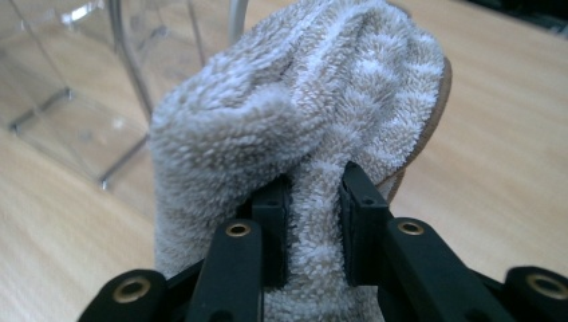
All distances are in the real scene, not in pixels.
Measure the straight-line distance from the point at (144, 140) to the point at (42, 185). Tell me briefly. My estimate is 6 centimeters.
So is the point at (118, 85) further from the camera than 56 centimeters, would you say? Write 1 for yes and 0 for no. 0
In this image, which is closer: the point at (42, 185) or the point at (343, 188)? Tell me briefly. The closer one is the point at (343, 188).
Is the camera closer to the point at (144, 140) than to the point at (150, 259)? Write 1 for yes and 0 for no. 0
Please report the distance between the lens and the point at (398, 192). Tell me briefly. Roughly 19 centimeters from the viewpoint.
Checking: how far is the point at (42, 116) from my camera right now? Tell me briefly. Looks like 20 centimeters.
